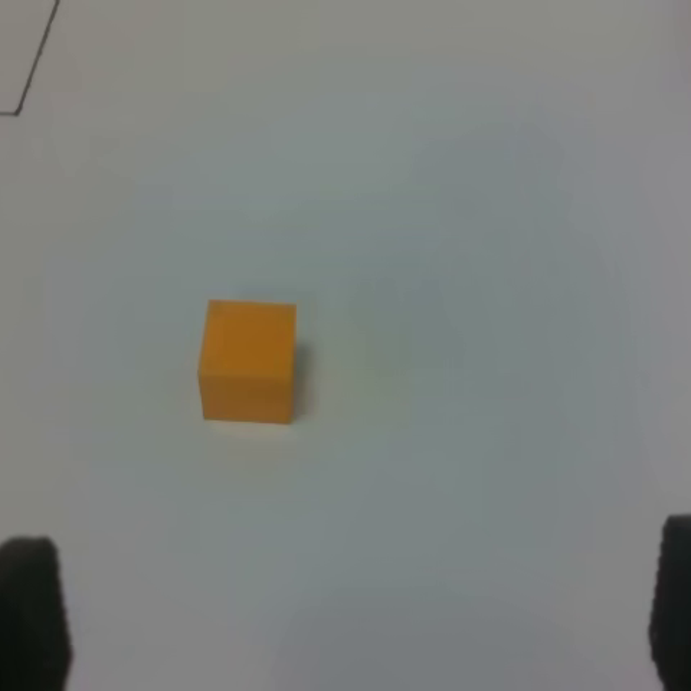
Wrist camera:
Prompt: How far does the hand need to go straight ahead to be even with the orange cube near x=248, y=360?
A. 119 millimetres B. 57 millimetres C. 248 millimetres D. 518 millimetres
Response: C. 248 millimetres

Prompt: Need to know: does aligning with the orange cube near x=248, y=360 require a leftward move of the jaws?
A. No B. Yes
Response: B. Yes

